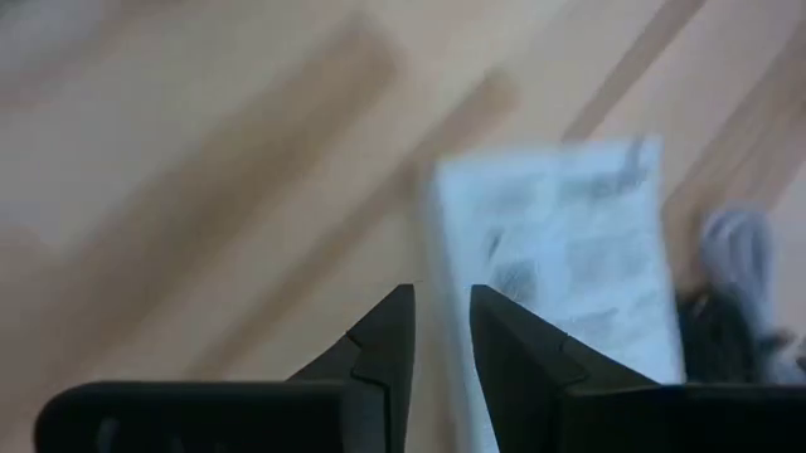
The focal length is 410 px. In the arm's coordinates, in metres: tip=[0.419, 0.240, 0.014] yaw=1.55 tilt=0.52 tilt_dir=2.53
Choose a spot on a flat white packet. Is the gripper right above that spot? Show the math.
Flat white packet: at (568, 272)
Spot straight below the gripper: (418, 291)
Offset right in the image: about 0.050 m
Offset up in the image: about 0.006 m
Image right, in the arm's axes = (cos(yaw), sin(yaw)) = (cos(1.55), sin(1.55)) = (0.021, 1.000)
Image up, in the arm's axes = (-sin(yaw), cos(yaw)) = (-1.000, 0.021)
Move = offset right * image right + offset up * image up = 0.050 * (0.021, 1.000) + 0.006 * (-1.000, 0.021) = (-0.005, 0.050) m
Target = tip + move = (0.419, 0.240) + (-0.005, 0.050) = (0.414, 0.290) m
Length of the move = sqrt((-0.005)^2 + 0.050^2) = 0.050 m
Lined up (within 0.02 m)? 0.050 >= 0.02, so no
